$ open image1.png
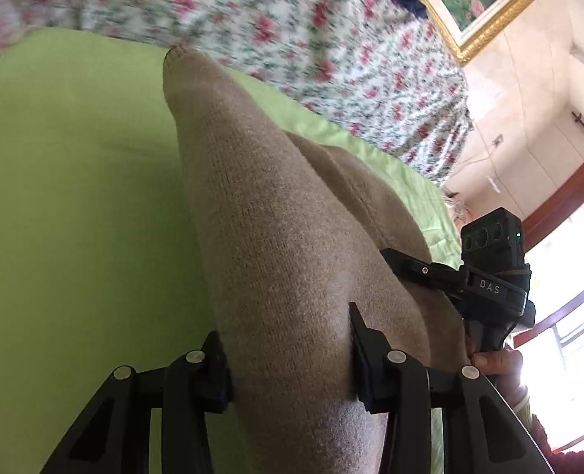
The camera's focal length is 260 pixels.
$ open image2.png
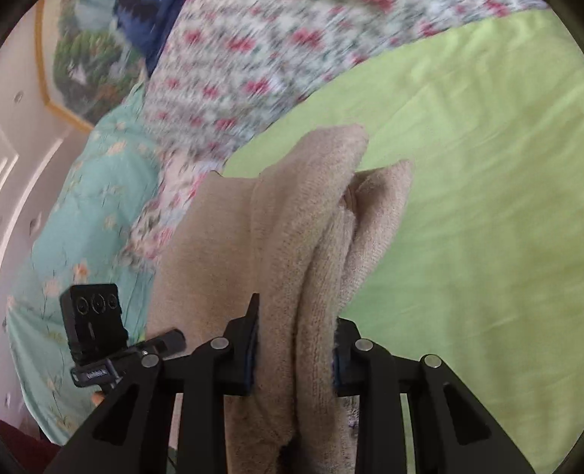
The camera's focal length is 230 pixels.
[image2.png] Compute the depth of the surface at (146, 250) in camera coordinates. Estimated at 59.9 cm.
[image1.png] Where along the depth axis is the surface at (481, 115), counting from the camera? Close to 93.1 cm.
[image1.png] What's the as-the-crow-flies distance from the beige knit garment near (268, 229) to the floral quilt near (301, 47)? 43.5 cm or so.
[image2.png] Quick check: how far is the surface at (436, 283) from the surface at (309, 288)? The distance is about 10.8 cm.
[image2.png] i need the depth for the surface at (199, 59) Around 34.7 cm.
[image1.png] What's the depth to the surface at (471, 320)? It's roughly 16.1 cm from the lens.
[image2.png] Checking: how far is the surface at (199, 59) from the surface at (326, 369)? Close to 53.2 cm.
